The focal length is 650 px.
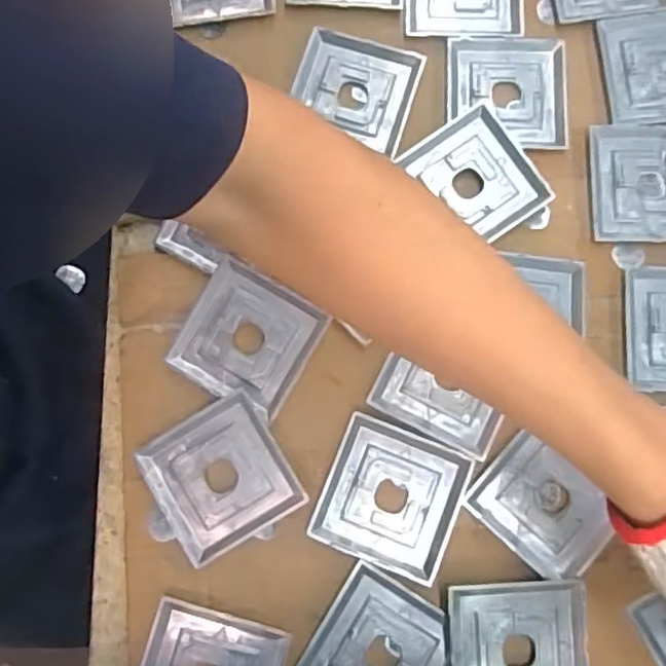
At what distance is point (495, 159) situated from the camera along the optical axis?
482mm

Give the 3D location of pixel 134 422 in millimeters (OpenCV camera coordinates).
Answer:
(-142, 64, 464)

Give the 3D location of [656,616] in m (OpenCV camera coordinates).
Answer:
(0.197, 0.172, 0.396)

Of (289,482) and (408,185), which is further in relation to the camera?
(289,482)

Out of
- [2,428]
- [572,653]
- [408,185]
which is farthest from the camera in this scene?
[2,428]

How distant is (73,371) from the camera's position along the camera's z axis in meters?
0.509

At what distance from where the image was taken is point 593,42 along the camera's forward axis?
0.507 m

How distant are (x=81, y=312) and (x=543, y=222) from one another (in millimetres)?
363

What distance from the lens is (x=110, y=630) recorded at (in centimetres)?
43.5

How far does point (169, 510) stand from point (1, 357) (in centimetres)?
17.3

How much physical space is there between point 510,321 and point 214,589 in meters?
0.289

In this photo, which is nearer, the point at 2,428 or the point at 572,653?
the point at 572,653

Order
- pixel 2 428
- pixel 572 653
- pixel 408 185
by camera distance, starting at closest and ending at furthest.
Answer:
pixel 408 185 < pixel 572 653 < pixel 2 428

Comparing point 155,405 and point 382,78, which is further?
point 382,78

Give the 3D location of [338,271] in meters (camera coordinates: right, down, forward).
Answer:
(0.002, -0.026, 0.274)

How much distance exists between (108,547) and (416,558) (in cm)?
21.0

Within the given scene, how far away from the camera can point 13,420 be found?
48.2 cm

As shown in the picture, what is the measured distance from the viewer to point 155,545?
0.444 metres

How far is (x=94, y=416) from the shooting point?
510mm

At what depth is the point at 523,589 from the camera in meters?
0.426

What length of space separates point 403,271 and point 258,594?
0.904ft

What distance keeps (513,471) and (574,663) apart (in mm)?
128

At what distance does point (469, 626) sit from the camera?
1.394 feet
